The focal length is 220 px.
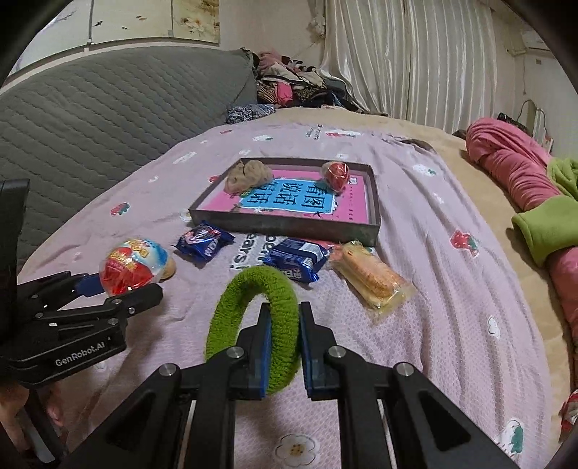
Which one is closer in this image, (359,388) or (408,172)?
(359,388)

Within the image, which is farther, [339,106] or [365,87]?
[365,87]

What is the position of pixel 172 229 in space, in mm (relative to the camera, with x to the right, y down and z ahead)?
(-196, -40, 343)

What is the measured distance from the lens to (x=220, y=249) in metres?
0.31

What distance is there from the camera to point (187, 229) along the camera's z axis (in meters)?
0.34

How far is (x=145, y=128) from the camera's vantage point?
64.8cm

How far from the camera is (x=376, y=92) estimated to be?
73.08 inches

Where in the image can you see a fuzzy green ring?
(253, 321)

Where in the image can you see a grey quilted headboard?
(90, 108)

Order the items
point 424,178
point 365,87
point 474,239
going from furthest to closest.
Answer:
1. point 365,87
2. point 424,178
3. point 474,239

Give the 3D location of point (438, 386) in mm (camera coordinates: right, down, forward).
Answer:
(134, 119, 134)

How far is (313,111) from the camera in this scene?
1.27 meters

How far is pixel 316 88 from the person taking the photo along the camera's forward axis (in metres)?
1.54

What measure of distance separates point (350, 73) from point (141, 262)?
2.68 metres

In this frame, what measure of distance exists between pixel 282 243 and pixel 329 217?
0.356 feet

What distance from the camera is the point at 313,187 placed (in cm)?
41.9

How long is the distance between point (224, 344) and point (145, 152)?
88.2 centimetres

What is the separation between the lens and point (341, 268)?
0.820 feet

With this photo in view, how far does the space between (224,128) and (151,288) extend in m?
0.96
